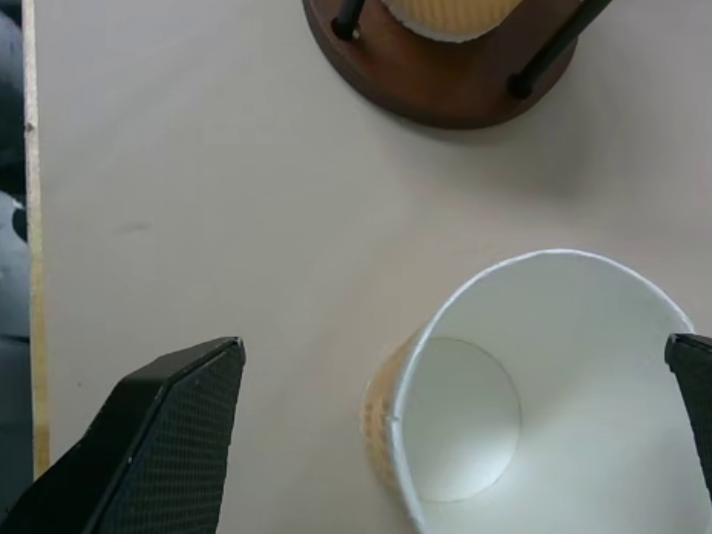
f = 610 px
[INFO] camera range to the point at (457, 501) (cm): 19.3
[INFO] estimated depth of the point at (409, 257) (cm): 20.9
[INFO] nearer the camera, the point at (397, 403) or the point at (209, 367): point at (209, 367)
[INFO] direct distance the point at (409, 257)–the point at (457, 501) (cm): 8.3
[INFO] the point at (277, 40) compared to the point at (62, 433), nearer: point at (62, 433)
[INFO] camera-to-point at (640, 199) distance (cm): 23.4
[INFO] estimated 3D distance, the point at (277, 40) to the point at (397, 403) (cm): 15.1
